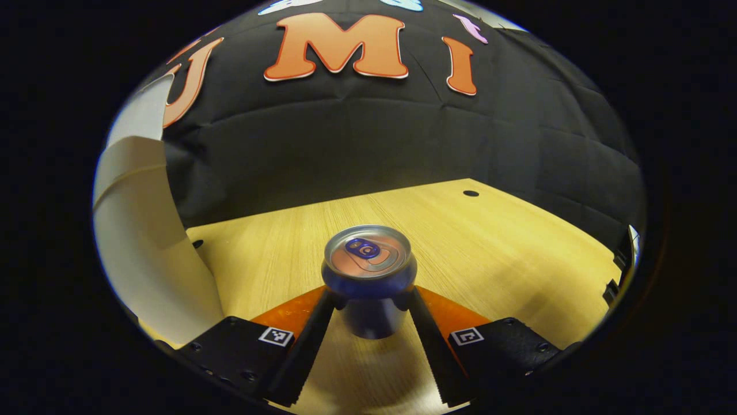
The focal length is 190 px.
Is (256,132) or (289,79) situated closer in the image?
(289,79)

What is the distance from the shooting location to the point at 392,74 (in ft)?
1.24

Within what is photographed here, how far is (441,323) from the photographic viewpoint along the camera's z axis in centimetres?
8.2

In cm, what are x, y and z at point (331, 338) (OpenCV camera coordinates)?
(-4.5, 17.7, 17.2)

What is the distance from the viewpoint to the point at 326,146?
1.564ft

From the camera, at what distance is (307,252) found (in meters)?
0.37

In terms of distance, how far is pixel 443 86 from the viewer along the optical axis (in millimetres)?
444

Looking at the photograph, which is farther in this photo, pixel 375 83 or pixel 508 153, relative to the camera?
pixel 508 153

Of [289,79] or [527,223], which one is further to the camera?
[527,223]

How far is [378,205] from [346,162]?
0.567ft

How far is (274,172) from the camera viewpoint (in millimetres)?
473

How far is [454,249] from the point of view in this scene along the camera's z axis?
1.094ft

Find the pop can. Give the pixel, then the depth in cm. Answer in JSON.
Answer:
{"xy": [368, 271], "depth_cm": 10.2}

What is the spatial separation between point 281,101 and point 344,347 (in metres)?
0.56

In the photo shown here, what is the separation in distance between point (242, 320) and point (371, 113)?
1.756ft

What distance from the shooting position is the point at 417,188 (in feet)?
2.12

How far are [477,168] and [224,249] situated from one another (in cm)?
101.5

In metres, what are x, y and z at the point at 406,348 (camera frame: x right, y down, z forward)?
(0.043, 0.177, 0.151)
